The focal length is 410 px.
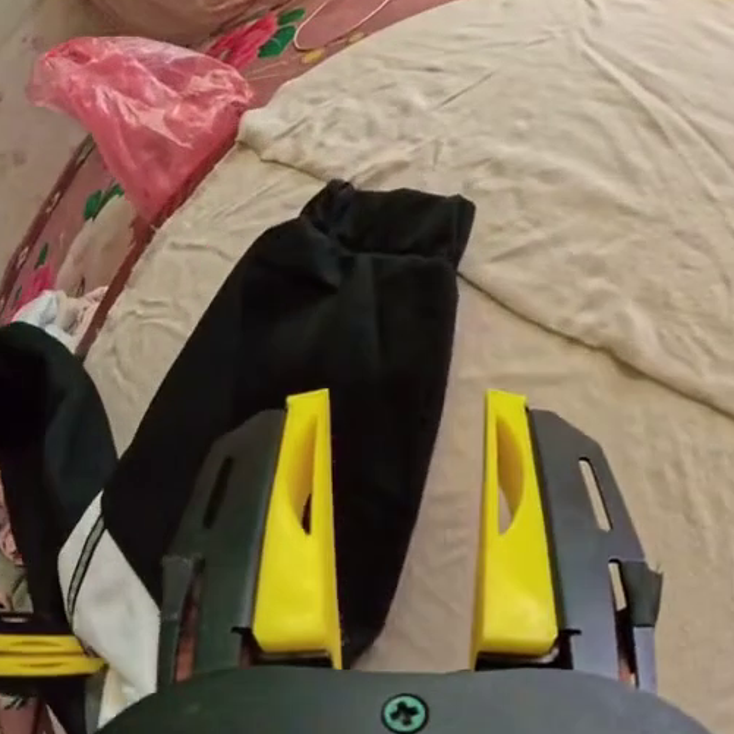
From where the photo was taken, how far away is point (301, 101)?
40.5cm

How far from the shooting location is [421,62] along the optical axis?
0.342 metres

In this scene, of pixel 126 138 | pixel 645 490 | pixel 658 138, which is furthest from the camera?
pixel 126 138

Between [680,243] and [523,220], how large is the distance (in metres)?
0.095

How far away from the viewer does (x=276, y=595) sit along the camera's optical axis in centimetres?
6.3

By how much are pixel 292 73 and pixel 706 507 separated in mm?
841

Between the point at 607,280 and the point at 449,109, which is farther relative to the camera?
the point at 449,109

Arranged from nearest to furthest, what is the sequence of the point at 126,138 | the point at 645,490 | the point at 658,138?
the point at 645,490 → the point at 658,138 → the point at 126,138

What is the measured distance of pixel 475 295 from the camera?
0.766 feet

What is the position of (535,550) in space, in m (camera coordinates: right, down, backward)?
(0.031, 0.034, -0.067)

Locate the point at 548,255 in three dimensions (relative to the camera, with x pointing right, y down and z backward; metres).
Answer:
(0.104, -0.066, -0.220)

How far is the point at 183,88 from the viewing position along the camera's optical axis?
569 millimetres

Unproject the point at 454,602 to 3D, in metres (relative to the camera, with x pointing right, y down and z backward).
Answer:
(0.043, 0.119, -0.182)

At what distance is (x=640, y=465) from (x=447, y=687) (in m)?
0.169

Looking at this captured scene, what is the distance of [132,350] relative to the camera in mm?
393

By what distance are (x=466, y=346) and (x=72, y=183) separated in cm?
174.6

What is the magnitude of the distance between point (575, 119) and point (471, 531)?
285 mm

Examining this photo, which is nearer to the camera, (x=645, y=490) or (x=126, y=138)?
(x=645, y=490)

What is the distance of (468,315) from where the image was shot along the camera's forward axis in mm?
232

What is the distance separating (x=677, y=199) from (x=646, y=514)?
0.184 meters

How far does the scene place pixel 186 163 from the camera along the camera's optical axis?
57.3cm

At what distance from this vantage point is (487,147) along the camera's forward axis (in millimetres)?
268

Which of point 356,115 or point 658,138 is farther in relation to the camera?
point 356,115
